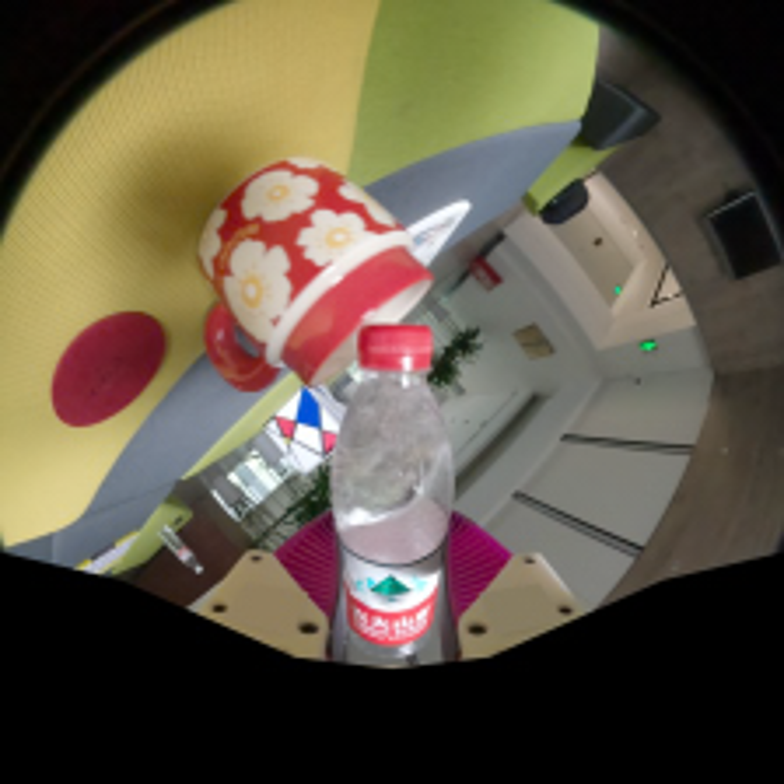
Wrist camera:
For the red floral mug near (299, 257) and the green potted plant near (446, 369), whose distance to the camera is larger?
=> Between the red floral mug near (299, 257) and the green potted plant near (446, 369), the greater distance from the camera belongs to the green potted plant.
